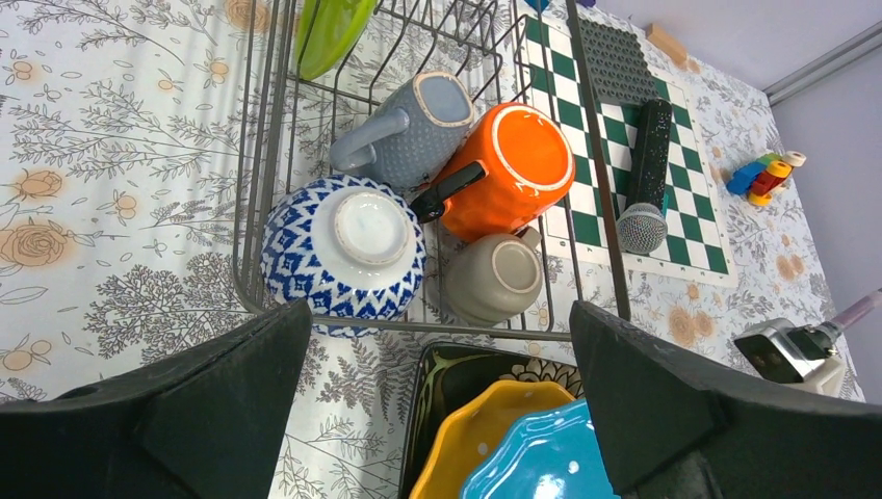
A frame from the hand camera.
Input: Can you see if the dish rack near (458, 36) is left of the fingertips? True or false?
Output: false
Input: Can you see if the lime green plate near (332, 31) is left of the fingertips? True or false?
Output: true
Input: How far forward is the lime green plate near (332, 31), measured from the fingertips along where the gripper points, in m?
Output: I'd say 0.238 m.
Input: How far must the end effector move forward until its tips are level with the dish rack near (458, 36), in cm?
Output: About 39.7 cm.
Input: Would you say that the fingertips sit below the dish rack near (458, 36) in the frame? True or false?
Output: True.
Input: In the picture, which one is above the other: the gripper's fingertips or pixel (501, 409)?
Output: In the picture, the gripper's fingertips are above pixel (501, 409).
